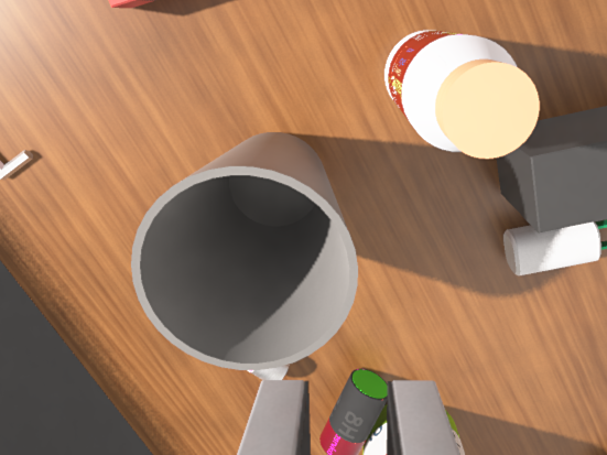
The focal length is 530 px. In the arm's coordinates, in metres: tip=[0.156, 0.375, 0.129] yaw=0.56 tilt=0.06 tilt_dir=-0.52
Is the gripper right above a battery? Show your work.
Battery: at (354, 413)
Spot straight below the gripper: (339, 237)
Offset right in the picture: about 0.009 m
Offset up in the picture: about -0.137 m
Picture right, in the arm's axes = (cos(yaw), sin(yaw)) = (cos(0.56), sin(0.56)) = (0.847, 0.531)
Picture up, in the arm's axes = (-sin(yaw), cos(yaw)) = (-0.531, 0.847)
Move = offset right * picture right + offset up * picture up = 0.009 * (0.847, 0.531) + (-0.137) * (-0.531, 0.847) = (0.080, -0.111) m
Target = tip + move = (0.156, 0.375) + (0.080, -0.111) = (0.236, 0.264) m
Distance to move = sqrt(0.080^2 + (-0.111)^2) = 0.137 m
Lined up (within 0.02 m)? 0.137 >= 0.02, so no
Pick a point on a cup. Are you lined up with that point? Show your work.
Cup: at (248, 257)
Spot straight below the gripper: (339, 237)
Offset right in the picture: about -0.044 m
Offset up in the picture: about -0.029 m
Picture right, in the arm's axes = (cos(yaw), sin(yaw)) = (cos(0.56), sin(0.56)) = (0.847, 0.531)
Picture up, in the arm's axes = (-sin(yaw), cos(yaw)) = (-0.531, 0.847)
Move = offset right * picture right + offset up * picture up = -0.044 * (0.847, 0.531) + (-0.029) * (-0.531, 0.847) = (-0.022, -0.048) m
Target = tip + move = (0.156, 0.375) + (-0.022, -0.048) = (0.134, 0.327) m
Distance to move = sqrt((-0.022)^2 + (-0.048)^2) = 0.053 m
Lined up (within 0.02 m)? 0.053 >= 0.02, so no
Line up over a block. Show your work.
Block: at (598, 163)
Spot straight below the gripper: (339, 237)
Offset right in the picture: about 0.113 m
Offset up in the picture: about 0.021 m
Picture right, in the arm's axes = (cos(yaw), sin(yaw)) = (cos(0.56), sin(0.56)) = (0.847, 0.531)
Picture up, in the arm's axes = (-sin(yaw), cos(yaw)) = (-0.531, 0.847)
Move = offset right * picture right + offset up * picture up = 0.113 * (0.847, 0.531) + 0.021 * (-0.531, 0.847) = (0.085, 0.078) m
Target = tip + move = (0.156, 0.375) + (0.085, 0.078) = (0.241, 0.453) m
Distance to move = sqrt(0.085^2 + 0.078^2) = 0.115 m
Lined up before the move (within 0.02 m)? 0.115 >= 0.02, so no
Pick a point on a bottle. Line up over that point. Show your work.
Bottle: at (462, 93)
Spot straight below the gripper: (339, 237)
Offset right in the picture: about 0.038 m
Offset up in the picture: about 0.060 m
Picture right, in the arm's axes = (cos(yaw), sin(yaw)) = (cos(0.56), sin(0.56)) = (0.847, 0.531)
Picture up, in the arm's axes = (-sin(yaw), cos(yaw)) = (-0.531, 0.847)
Move = offset right * picture right + offset up * picture up = 0.038 * (0.847, 0.531) + 0.060 * (-0.531, 0.847) = (0.000, 0.071) m
Target = tip + move = (0.156, 0.375) + (0.000, 0.071) = (0.156, 0.446) m
Distance to move = sqrt(0.000^2 + 0.071^2) = 0.071 m
Lined up before the move (within 0.02 m)? 0.071 >= 0.02, so no
